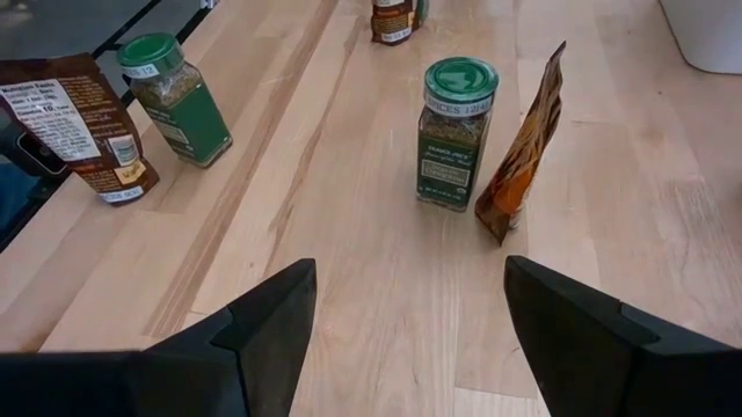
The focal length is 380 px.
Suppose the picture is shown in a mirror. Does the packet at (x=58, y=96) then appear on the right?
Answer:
yes
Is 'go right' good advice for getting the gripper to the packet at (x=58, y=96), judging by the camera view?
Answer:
no
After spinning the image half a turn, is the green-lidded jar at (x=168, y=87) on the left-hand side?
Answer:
no
